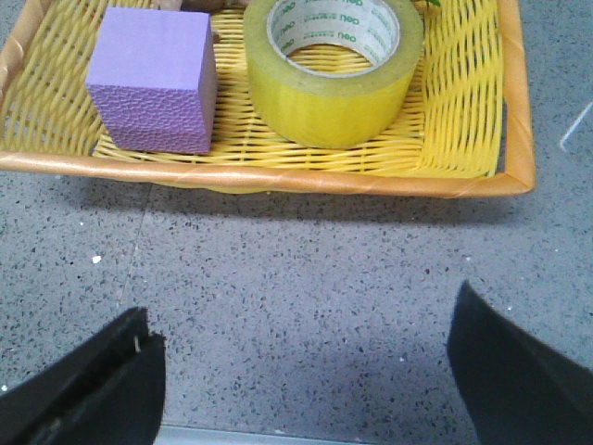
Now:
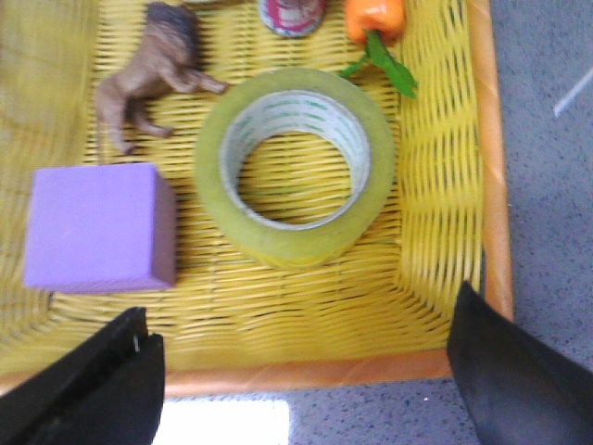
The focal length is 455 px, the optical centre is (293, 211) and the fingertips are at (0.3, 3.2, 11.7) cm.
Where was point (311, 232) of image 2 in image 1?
[346, 80]
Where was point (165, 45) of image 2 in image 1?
out of view
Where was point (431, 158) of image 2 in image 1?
[454, 57]
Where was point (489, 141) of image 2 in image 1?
[508, 18]
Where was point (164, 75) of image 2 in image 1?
out of view
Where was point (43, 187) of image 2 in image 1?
[111, 20]
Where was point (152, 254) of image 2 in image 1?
[200, 77]
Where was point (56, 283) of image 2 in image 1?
[114, 85]
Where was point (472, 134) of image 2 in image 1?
[492, 24]
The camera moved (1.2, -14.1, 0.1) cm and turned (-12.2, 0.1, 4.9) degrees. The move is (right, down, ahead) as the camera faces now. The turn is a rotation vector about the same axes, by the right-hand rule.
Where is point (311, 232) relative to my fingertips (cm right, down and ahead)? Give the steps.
In image 1: (346, 80)
Lens distortion: small
Without the rotation = (346, 80) rotated by (12.2, -0.1, -4.9) degrees = (333, -38)
Shift in y = -38 − 232 = -270 px
Pixels from centre = -38 − 211 = -249 px
Depth = (focal length × move down − pixels from centre × move ahead) ÷ shift = (455 × (-14.1) − (-249) × 0.1) ÷ (-270) = (-6415.5 − (-24.9)) ÷ (-270) = -6390.6 ÷ (-270) = 23.7 cm
Right of the camera = (x − centre x) × depth ÷ focal length = (311 − 293) × 23.7 ÷ 455 = 0.9 cm
Down from the camera = (y − centre y) × depth ÷ focal length = (232 − 211) × 23.7 ÷ 455 = 1.1 cm
From the fingertips = (right, down, depth) − fingertips = (0.9, 1.1, 23.7) − (0.3, 3.2, 11.7) = (0.6, -2.1, 12.0) cm
Between the fingers? no
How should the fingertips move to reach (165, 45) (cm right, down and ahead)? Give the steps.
In image 1: out of view, so can't triangulate
Depth by eye ≈ 29.8 cm
Right of the camera = (x − centre x) × depth ÷ focal length = (165 − 293) × 29.8 ÷ 455 = -8.4 cm
Down from the camera = (y − centre y) × depth ÷ focal length = (45 − 211) × 29.8 ÷ 455 = -10.9 cm
From the fingertips = (right, down, depth) − fingertips = (-8.4, -10.9, 29.8) − (0.3, 3.2, 11.7) = (-8.7, -14.1, 18.1) cm
Between the fingers? no
